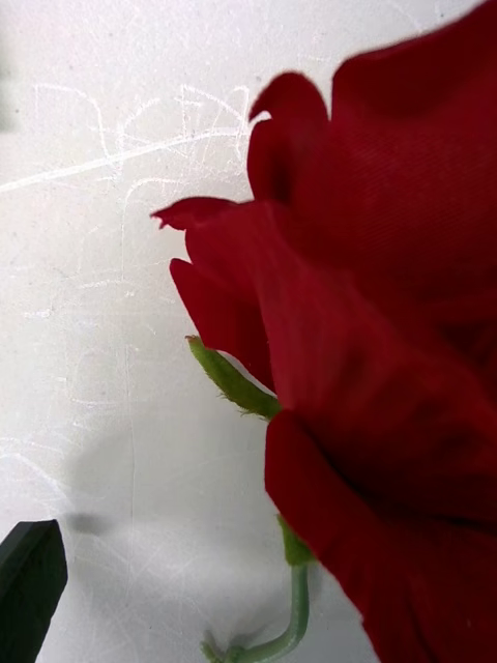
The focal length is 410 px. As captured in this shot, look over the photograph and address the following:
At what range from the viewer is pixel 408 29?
3.53 inches

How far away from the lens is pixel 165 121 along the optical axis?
0.10 meters

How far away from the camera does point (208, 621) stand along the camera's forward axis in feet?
0.38

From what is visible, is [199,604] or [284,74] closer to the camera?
[284,74]

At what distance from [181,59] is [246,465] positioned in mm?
101

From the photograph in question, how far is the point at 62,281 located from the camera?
0.10 metres

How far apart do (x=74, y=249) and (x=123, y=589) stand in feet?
0.32

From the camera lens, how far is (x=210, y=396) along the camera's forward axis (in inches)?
4.14

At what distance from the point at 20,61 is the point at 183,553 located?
5.24 inches

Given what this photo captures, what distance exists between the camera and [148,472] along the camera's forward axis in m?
0.11

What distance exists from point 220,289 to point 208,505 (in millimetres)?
59

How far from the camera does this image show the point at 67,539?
11.5 cm

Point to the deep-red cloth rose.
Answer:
(384, 342)

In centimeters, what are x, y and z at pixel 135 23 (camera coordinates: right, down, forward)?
(-2.6, -7.2, 9.3)

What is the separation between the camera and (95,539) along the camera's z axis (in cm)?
11.4

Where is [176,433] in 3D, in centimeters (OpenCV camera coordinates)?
(-1.8, 2.7, 10.7)
